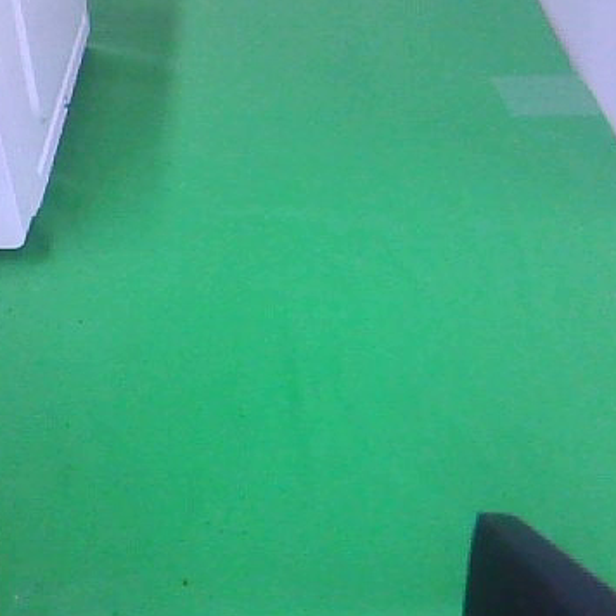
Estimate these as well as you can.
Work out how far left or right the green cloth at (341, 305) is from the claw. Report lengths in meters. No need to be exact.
right by 0.07 meters
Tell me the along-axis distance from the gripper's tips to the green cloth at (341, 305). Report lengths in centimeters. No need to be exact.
38 centimeters
